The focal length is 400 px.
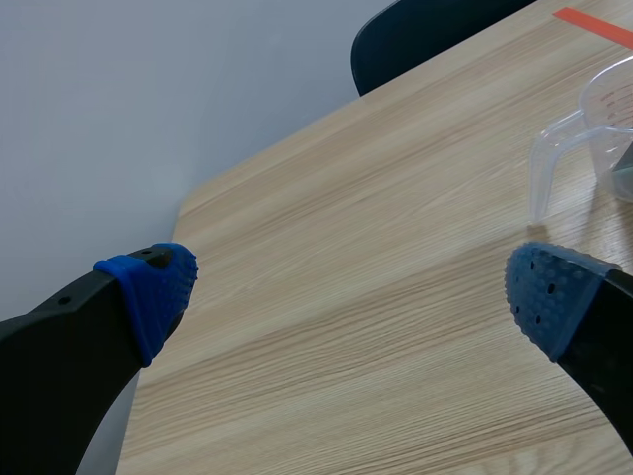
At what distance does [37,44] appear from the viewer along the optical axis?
21.69 inches

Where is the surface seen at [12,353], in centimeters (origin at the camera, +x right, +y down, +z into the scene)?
(-4.8, 1.8, 6.2)

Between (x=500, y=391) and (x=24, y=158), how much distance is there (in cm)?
63.2

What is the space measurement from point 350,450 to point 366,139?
0.408 metres

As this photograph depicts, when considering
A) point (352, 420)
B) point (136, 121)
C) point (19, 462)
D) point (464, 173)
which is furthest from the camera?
point (136, 121)

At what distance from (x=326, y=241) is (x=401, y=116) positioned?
22.9cm

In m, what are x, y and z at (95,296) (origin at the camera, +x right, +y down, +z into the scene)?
(-0.044, 0.012, 0.079)

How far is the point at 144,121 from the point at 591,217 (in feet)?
2.115

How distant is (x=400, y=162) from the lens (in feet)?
1.607

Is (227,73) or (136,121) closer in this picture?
(136,121)

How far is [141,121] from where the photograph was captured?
659mm

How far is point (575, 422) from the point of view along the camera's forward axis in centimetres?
23.6

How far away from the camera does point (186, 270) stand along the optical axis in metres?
0.108

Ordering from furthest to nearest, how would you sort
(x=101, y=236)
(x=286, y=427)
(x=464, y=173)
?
1. (x=101, y=236)
2. (x=464, y=173)
3. (x=286, y=427)

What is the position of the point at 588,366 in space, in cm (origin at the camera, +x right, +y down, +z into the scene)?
(5.6, 2.7, 8.0)

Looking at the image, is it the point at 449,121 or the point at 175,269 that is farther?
the point at 449,121

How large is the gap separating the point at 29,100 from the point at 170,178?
0.224 m

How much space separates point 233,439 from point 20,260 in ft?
1.339

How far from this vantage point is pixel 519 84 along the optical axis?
1.567ft

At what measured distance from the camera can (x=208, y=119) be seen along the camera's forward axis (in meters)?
0.752

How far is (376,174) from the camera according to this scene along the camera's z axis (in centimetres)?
49.7

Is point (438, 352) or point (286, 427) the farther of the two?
point (286, 427)

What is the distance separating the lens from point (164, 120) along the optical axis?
688 millimetres
